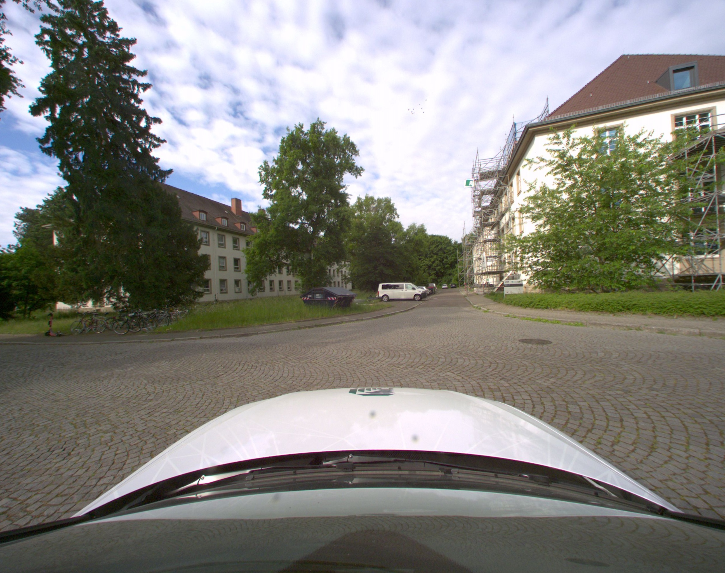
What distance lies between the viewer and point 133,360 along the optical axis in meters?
6.76

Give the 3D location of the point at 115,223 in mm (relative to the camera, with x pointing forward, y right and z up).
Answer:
(19234, -17867, 4274)

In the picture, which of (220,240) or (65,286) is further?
(220,240)

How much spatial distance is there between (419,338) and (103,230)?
2392 centimetres

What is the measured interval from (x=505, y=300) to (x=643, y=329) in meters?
8.93

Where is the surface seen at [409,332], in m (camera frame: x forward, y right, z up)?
(8.59, 1.32, -1.48)

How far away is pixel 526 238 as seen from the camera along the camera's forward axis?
16488 mm

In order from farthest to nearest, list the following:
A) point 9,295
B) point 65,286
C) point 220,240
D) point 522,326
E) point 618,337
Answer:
point 220,240 > point 9,295 > point 65,286 > point 522,326 > point 618,337

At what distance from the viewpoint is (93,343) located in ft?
36.7

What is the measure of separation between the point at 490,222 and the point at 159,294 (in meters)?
34.0

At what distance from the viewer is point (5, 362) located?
7.73 meters

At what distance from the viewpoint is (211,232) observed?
132 feet

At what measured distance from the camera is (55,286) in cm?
1962

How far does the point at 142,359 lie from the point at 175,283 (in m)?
20.0

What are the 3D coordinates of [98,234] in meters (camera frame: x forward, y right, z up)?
(20.45, -20.29, 3.77)

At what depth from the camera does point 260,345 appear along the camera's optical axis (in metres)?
7.84

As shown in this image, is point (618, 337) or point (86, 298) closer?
point (618, 337)

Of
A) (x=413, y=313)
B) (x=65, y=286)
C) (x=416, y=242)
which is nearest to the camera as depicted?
(x=413, y=313)

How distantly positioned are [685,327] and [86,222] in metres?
31.1

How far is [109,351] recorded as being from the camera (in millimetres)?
8824

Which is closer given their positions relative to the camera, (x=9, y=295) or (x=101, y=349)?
(x=101, y=349)

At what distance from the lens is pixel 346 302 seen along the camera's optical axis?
16969mm

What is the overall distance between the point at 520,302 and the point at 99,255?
27705mm
